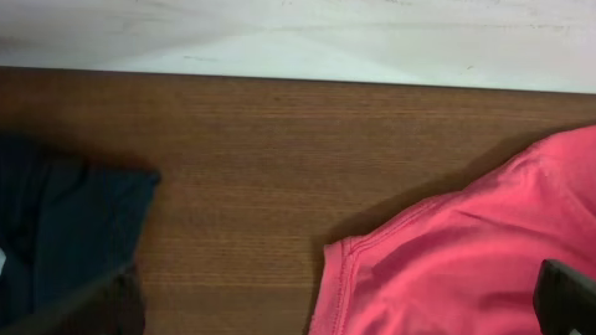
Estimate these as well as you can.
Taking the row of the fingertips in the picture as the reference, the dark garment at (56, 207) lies above it.
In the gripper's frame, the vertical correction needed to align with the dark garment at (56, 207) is 2.2 inches down.
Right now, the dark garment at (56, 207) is 7.8 inches from the gripper tips.
